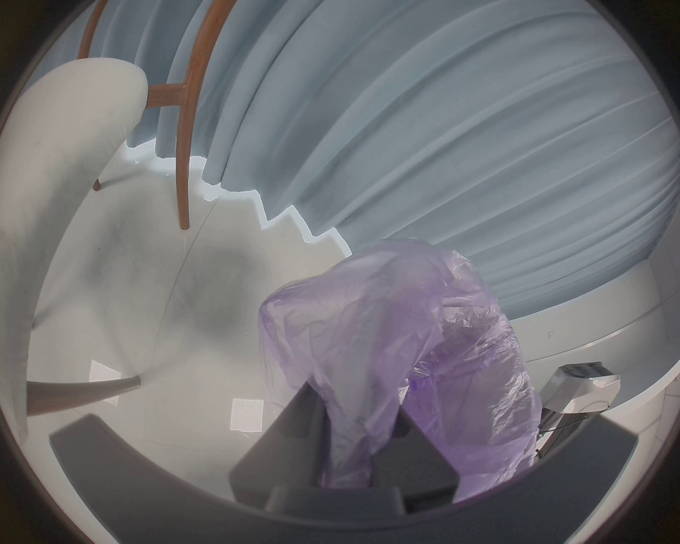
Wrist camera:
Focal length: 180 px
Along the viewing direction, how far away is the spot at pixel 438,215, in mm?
About 624 millimeters.
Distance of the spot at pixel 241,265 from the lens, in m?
Its depth is about 0.510 meters.
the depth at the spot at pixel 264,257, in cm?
I'd say 56.7 centimeters.
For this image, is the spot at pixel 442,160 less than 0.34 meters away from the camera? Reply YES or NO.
NO
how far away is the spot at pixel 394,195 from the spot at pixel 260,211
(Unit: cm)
It's about 47.6 centimeters.
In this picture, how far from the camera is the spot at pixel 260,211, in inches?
It's about 24.1 inches away.
